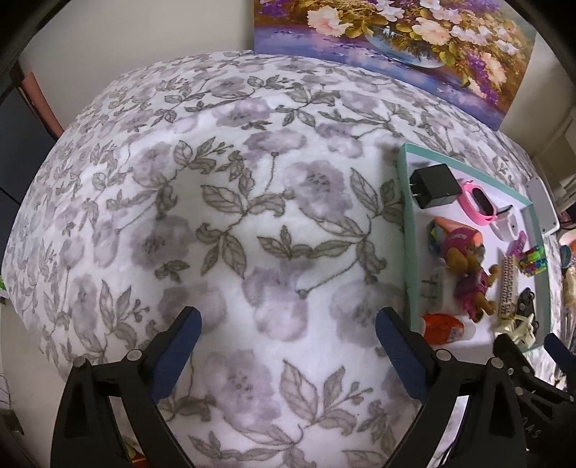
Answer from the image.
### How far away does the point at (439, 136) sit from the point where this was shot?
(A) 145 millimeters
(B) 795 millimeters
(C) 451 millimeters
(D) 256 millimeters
(D)

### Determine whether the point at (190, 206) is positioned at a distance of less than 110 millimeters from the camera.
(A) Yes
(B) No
(B)

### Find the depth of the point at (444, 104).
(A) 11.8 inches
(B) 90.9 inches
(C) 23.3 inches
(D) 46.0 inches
(A)

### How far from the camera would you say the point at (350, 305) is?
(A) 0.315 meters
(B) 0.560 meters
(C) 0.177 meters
(C)

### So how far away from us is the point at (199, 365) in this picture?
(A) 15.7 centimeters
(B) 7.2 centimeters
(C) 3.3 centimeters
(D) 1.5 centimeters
(A)

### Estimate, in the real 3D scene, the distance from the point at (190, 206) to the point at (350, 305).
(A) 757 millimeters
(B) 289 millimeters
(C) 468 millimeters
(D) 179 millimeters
(D)

